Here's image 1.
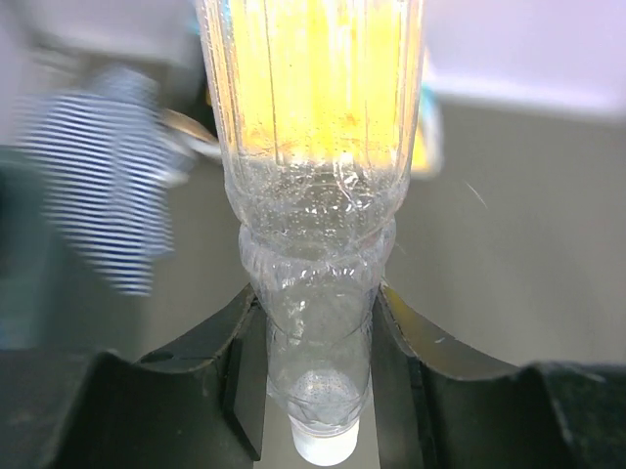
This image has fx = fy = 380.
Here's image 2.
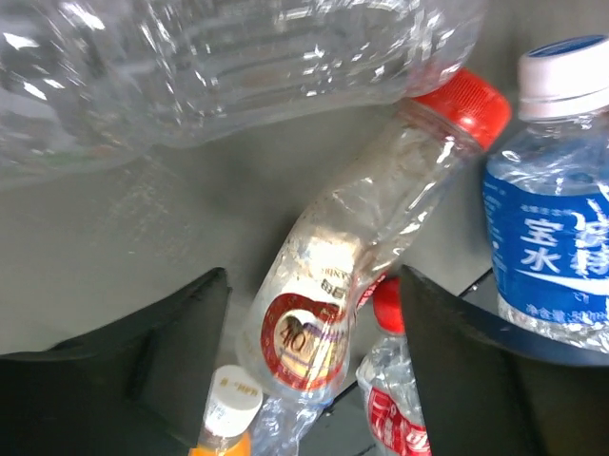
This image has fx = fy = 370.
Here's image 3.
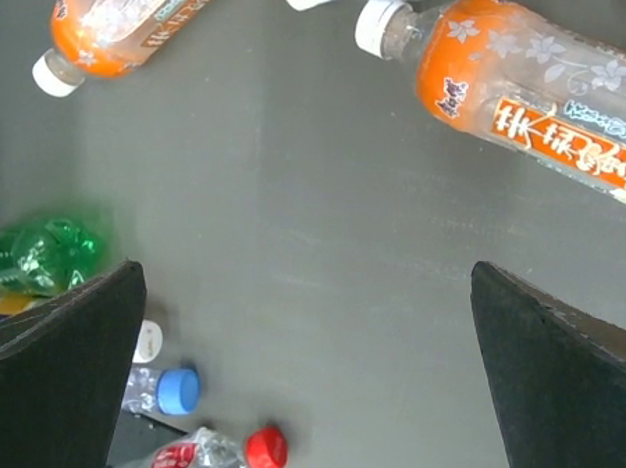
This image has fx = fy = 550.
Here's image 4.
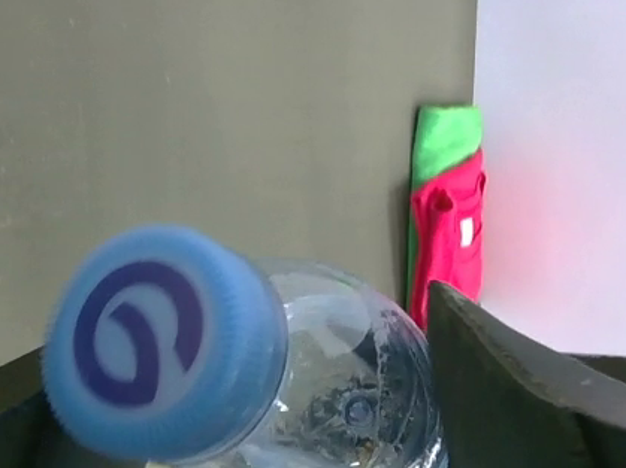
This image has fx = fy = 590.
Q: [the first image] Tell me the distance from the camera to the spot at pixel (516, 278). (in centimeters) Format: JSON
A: {"answer_cm": 62.1}
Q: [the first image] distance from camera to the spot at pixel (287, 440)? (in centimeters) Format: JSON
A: {"answer_cm": 48.3}
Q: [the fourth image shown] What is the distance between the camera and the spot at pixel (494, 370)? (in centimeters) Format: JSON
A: {"answer_cm": 9.4}
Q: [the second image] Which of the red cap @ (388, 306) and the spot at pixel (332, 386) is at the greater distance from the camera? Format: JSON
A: {"answer": "red cap @ (388, 306)"}
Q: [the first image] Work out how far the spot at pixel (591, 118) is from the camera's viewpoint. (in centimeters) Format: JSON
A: {"answer_cm": 76.8}
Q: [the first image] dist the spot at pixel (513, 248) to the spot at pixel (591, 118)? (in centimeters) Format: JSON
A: {"answer_cm": 36.7}
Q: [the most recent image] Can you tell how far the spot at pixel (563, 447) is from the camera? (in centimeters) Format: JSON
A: {"answer_cm": 6.9}
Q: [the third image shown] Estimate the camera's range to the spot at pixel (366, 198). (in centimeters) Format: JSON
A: {"answer_cm": 33.8}
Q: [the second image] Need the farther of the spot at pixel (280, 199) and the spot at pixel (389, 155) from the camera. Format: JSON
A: {"answer": "spot at pixel (280, 199)"}
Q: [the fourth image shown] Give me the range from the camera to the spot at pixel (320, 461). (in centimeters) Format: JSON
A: {"answer_cm": 12.1}
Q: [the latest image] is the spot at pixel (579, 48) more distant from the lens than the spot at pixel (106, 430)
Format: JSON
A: {"answer": true}
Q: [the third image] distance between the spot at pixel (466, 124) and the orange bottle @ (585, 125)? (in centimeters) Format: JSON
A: {"answer_cm": 5.3}
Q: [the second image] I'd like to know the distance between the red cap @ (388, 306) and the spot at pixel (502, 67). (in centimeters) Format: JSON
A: {"answer_cm": 12.2}
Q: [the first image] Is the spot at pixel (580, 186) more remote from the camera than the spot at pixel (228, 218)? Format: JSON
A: {"answer": true}
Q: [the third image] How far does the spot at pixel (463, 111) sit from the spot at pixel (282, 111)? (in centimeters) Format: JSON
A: {"answer_cm": 13.6}
